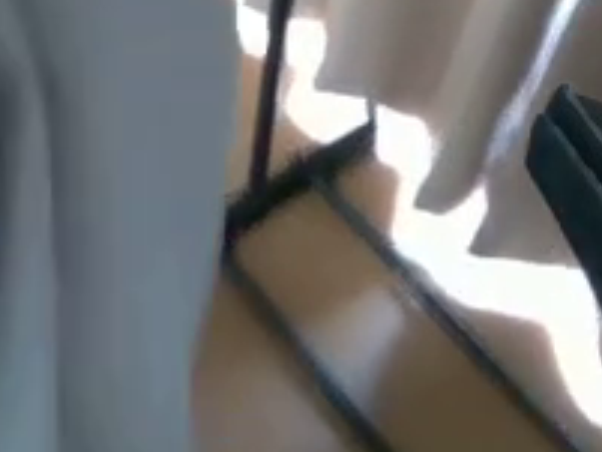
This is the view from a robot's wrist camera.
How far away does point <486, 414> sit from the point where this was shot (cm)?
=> About 108.1cm.
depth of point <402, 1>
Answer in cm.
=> About 93.2cm.
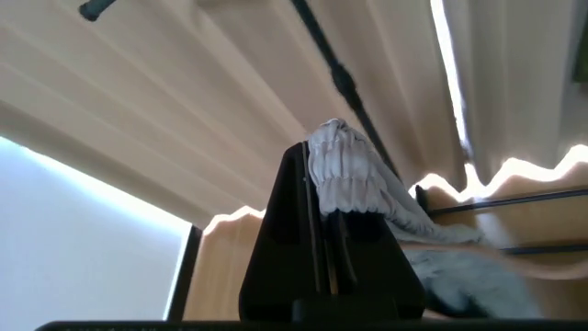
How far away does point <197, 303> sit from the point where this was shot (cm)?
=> About 166.0cm.
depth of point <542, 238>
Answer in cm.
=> About 90.8cm.
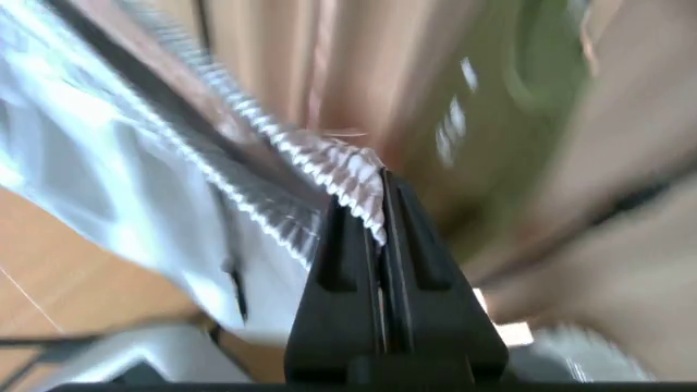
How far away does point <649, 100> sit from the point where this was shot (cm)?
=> About 46.6cm.
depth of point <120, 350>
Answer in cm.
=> About 67.8cm.
